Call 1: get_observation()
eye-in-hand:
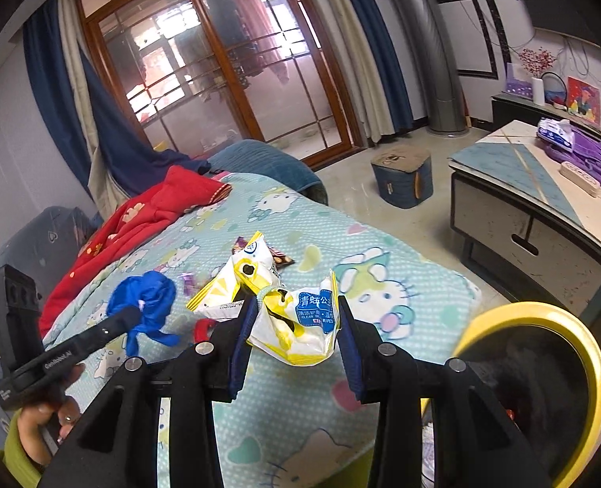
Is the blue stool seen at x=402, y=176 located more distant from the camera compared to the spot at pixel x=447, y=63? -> no
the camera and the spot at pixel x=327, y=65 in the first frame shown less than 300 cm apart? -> yes
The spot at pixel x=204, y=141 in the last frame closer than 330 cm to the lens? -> yes
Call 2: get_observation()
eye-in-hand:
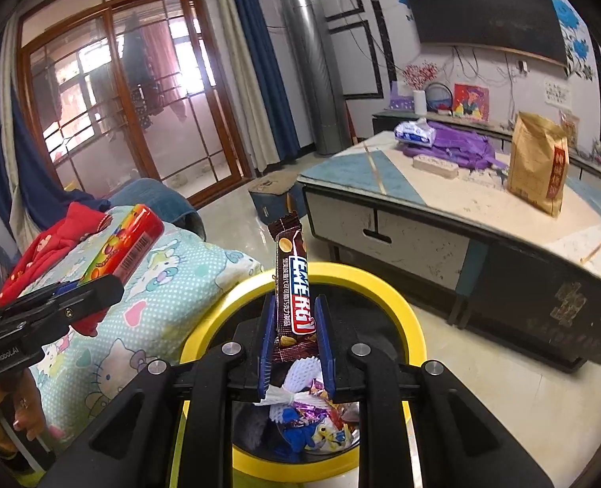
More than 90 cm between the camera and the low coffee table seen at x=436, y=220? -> no
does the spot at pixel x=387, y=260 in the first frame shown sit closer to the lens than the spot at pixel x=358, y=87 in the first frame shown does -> yes
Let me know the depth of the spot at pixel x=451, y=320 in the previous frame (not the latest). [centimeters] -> 17.5
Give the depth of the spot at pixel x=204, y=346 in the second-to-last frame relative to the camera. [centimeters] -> 7.6
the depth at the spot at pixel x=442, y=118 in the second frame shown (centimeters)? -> 129.4
